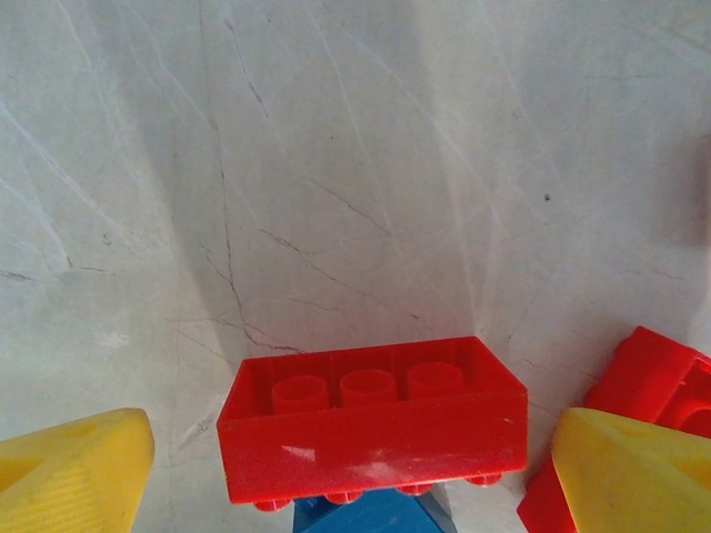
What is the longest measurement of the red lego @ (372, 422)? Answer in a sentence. The span of the red lego @ (372, 422) along its longest direction is 6.3 cm.
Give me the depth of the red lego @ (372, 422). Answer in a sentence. From the viewpoint of this photo, the red lego @ (372, 422) is 8.8 cm away.
